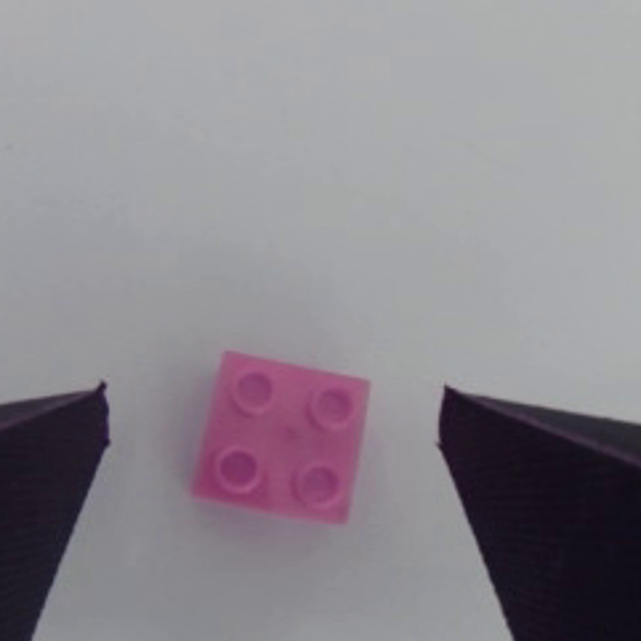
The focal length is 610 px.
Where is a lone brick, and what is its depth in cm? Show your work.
Position in the image: (283, 434)
Opposite edges: (207, 423), (358, 454)
Apparent size = √((358 - 207)² + (454 - 423)²) = 154 px
Real size ≈ 3.2 cm
Depth = focal length · real size / apparent size = 610 · 3.2 / 154 = 12.7 cm
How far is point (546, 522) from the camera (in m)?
0.07
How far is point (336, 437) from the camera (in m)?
0.12
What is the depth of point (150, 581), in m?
0.12
